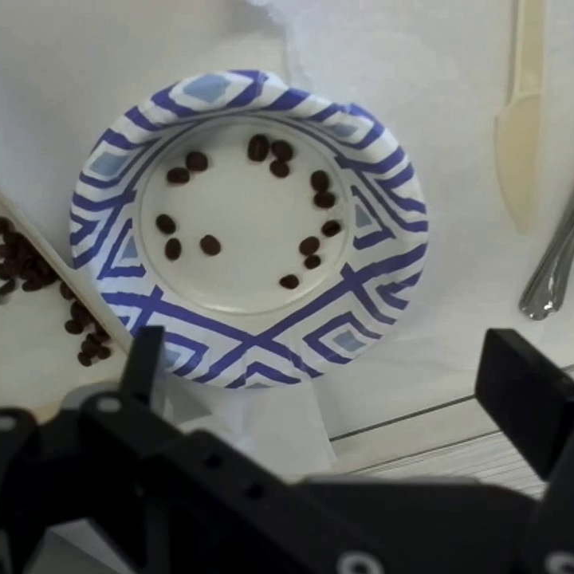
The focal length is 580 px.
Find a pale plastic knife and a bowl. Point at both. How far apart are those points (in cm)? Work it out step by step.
Pale plastic knife: at (520, 151), depth ≈ 25.1 cm
Bowl: at (246, 216), depth ≈ 27.5 cm
Difference in the image plane ≈ 11.8 cm
Depth difference = 27.5 − 25.1 = 2.4 cm
Straight-line distance = √(difference in the image plane² + depth difference²) = √(11.8² + 2.4²) = 12.0 cm
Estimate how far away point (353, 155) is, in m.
0.23
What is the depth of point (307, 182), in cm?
26.4
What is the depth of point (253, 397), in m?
0.32
